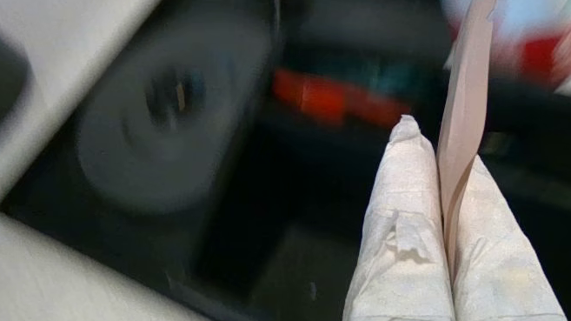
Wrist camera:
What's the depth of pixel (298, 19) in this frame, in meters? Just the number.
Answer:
0.418
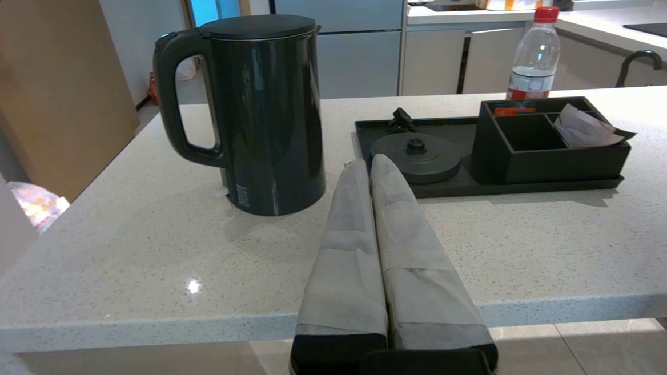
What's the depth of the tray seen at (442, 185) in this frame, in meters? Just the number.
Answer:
0.539
